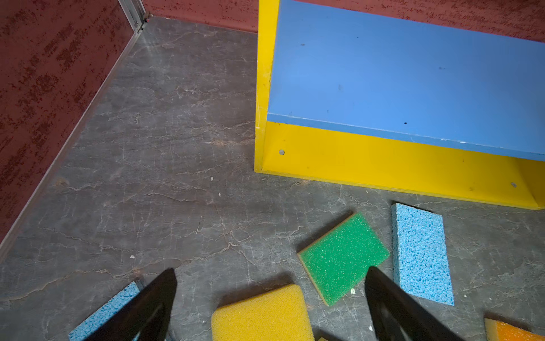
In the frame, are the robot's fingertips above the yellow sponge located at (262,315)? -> yes
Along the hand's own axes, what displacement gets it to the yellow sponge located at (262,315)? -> left: 0.8 cm / down: 15.8 cm / forward: 6.9 cm
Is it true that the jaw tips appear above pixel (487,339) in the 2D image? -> yes
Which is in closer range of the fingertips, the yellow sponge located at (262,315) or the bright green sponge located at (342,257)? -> the yellow sponge
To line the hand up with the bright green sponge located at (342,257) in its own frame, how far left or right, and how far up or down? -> right: 10.2 cm / down: 13.4 cm
